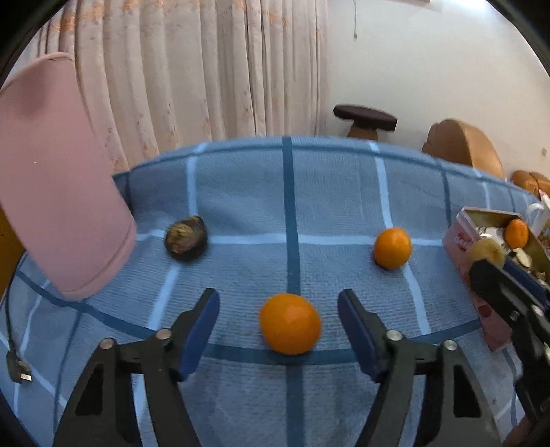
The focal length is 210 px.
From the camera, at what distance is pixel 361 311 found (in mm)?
88

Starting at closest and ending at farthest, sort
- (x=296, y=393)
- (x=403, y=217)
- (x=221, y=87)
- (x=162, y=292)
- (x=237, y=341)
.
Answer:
(x=296, y=393) → (x=237, y=341) → (x=162, y=292) → (x=403, y=217) → (x=221, y=87)

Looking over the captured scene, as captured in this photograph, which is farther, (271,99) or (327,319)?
(271,99)

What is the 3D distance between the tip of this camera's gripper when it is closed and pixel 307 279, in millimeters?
42

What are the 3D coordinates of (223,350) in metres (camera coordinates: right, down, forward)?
(-0.036, 0.076, 0.125)

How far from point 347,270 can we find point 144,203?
0.24 metres

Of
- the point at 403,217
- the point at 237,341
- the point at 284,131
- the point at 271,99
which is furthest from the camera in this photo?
the point at 284,131

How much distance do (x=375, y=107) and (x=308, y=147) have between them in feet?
7.82

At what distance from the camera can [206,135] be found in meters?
0.97

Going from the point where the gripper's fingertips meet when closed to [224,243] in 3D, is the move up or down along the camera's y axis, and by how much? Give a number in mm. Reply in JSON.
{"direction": "up", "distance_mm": 29}

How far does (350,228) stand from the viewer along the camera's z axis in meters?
0.20

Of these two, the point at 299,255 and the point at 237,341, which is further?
the point at 299,255

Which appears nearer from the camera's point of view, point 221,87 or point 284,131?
point 221,87

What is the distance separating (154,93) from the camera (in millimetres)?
631

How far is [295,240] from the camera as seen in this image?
0.19 meters

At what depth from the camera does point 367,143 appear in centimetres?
22.4

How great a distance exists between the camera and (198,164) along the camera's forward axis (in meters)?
0.21

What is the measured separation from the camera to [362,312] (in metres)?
0.09

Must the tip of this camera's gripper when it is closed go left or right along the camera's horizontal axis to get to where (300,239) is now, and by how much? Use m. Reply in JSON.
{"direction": "right", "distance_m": 0.022}

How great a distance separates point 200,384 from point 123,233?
168 mm

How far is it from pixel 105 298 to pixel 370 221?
0.910 feet

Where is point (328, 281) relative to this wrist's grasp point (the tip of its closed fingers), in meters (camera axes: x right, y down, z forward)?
(0.042, 0.000, 0.033)

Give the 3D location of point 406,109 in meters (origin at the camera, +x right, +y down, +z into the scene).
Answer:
(1.412, -1.394, 1.678)

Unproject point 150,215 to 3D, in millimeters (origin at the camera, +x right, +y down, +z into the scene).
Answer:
(-156, -27, 225)

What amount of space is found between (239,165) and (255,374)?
0.628 ft

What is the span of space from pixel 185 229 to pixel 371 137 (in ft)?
6.65

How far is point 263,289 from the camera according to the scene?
0.525 ft
